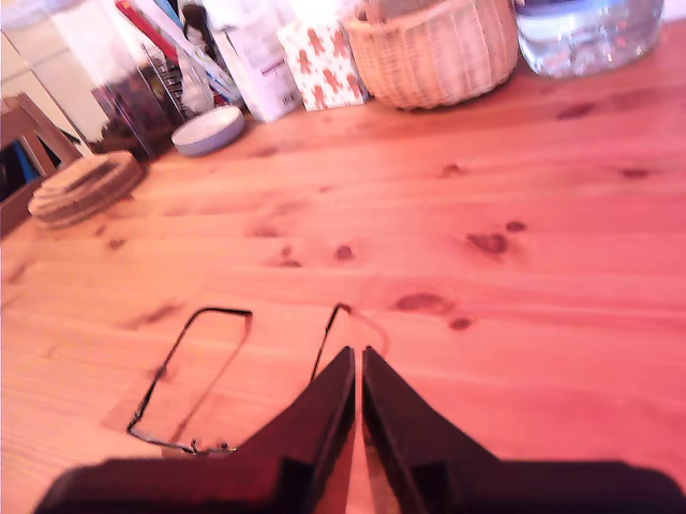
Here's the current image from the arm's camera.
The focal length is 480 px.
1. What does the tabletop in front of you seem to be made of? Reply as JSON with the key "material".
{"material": "wood"}
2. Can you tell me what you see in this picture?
I see a knotty wooden table with a thin dark wire-like frame lying near my gripper, and a wicker basket, a clear container and other household items towards the back.
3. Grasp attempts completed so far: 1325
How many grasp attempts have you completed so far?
I have completed 1325 grasp attempts so far.
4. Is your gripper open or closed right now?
My gripper looks closed, or very nearly so, with its fingertips almost touching.
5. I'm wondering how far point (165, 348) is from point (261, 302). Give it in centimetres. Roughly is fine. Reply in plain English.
That's roughly 9 cm.
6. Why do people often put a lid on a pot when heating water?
A lid keeps the heat in, so the water boils faster.
